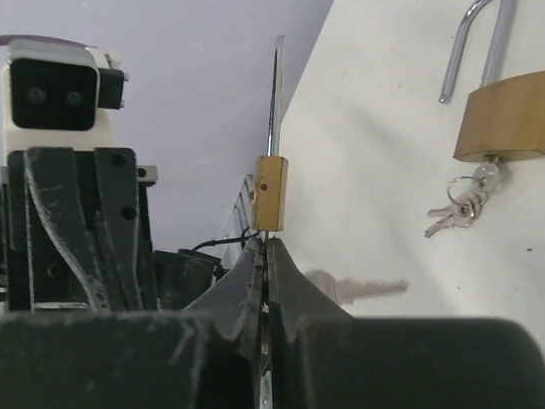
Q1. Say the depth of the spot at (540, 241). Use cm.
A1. 19.7 cm.

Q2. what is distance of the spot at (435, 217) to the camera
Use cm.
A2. 27.0 cm.

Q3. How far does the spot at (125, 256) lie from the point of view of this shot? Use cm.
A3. 17.0 cm.

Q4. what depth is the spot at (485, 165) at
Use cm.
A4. 22.8 cm.

